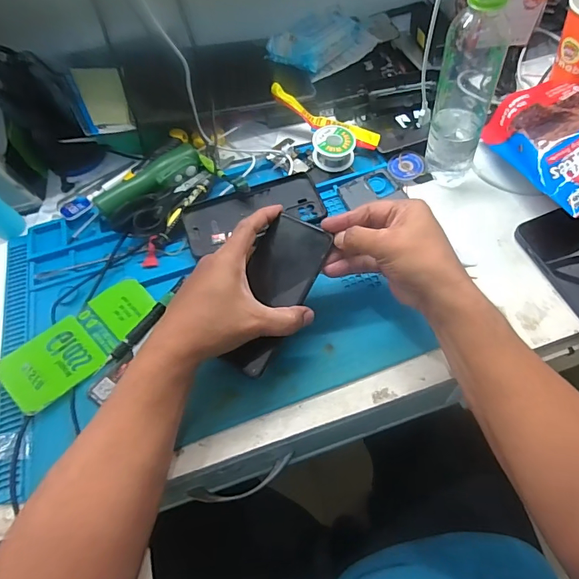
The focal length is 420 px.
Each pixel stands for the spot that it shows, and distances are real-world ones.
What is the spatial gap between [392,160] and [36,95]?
1.439 feet

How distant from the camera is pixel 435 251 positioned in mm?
336

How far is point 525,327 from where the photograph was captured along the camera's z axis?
0.408 m

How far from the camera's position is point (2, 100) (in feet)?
1.811

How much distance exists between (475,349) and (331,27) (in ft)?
1.681

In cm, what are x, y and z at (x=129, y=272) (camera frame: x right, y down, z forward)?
(-18.0, -2.1, 50.8)

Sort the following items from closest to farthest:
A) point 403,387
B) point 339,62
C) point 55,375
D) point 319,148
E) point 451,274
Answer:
point 451,274 < point 403,387 < point 55,375 < point 319,148 < point 339,62

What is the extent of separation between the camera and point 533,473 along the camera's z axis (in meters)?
0.300

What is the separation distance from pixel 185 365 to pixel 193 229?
19.3 cm

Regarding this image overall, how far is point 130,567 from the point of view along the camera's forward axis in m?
0.344

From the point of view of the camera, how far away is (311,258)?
1.341 ft

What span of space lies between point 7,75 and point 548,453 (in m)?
0.672

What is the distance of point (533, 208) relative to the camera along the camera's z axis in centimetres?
47.0

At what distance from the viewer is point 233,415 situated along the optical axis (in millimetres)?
422

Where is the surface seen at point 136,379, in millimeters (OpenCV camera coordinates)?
(-119, 71, 356)

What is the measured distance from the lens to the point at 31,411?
0.435 metres

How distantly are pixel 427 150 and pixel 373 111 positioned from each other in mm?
121

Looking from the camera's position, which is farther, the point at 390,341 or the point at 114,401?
the point at 390,341

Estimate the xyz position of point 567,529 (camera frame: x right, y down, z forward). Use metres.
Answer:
(0.200, 0.171, 0.285)

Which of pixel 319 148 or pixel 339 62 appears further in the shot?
pixel 339 62

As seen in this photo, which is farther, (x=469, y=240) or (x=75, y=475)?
(x=469, y=240)

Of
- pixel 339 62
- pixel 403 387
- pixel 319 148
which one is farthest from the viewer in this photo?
pixel 339 62

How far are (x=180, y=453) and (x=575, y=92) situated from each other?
2.002 feet
